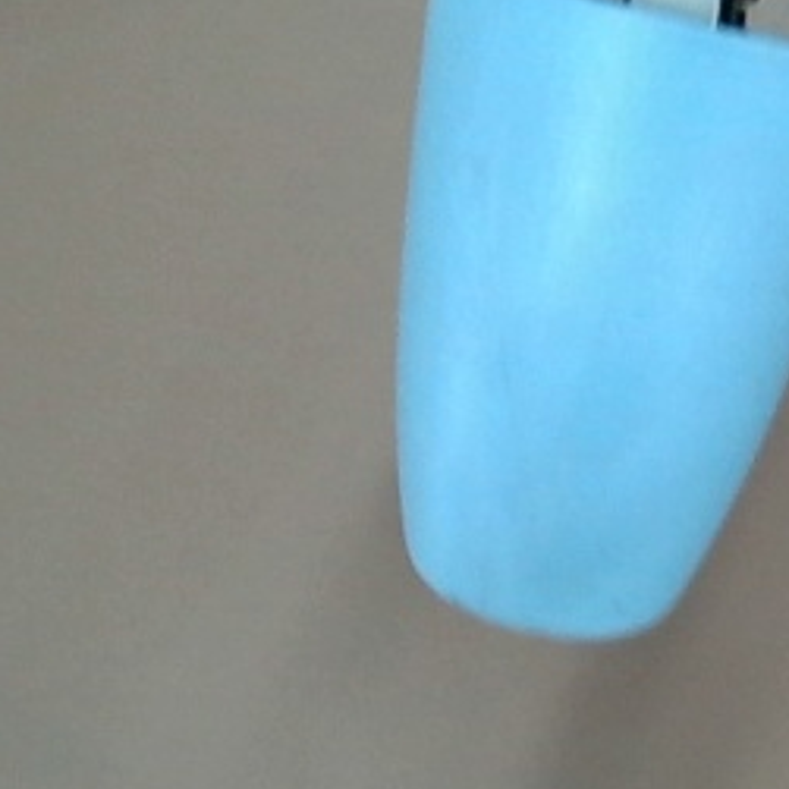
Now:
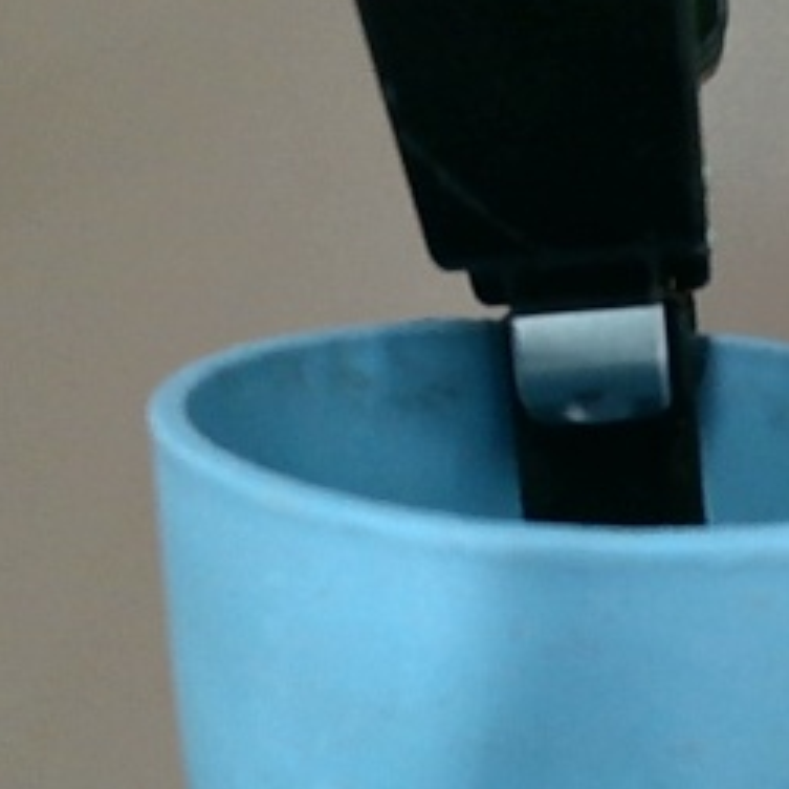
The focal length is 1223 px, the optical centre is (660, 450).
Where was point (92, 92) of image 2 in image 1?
out of view
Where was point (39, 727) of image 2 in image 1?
[150, 431]
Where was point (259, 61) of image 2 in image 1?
out of view
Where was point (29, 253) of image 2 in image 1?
[184, 26]
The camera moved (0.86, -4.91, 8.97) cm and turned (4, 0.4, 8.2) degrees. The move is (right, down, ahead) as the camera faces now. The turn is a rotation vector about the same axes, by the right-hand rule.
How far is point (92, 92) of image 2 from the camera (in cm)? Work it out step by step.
Match in image 1: out of view, so can't triangulate
Depth ≈ 56.4 cm
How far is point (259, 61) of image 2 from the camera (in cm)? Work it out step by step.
Match in image 1: out of view, so can't triangulate
Depth ≈ 56.8 cm
